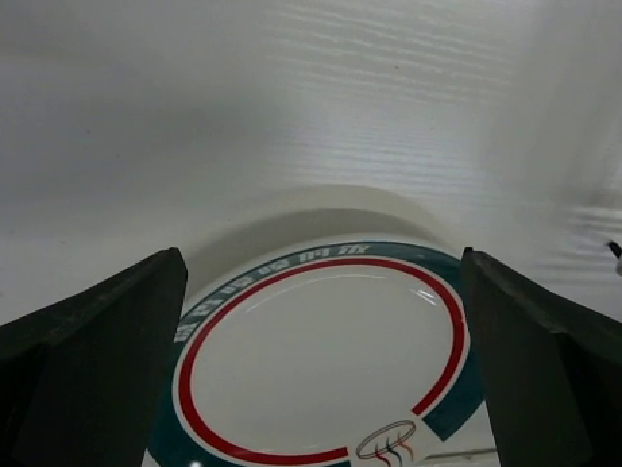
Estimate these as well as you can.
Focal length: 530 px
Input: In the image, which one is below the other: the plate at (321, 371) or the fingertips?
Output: the plate at (321, 371)
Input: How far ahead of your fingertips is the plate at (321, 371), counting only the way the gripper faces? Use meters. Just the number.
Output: 0.030
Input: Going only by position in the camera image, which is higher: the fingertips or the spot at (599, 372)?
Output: the fingertips
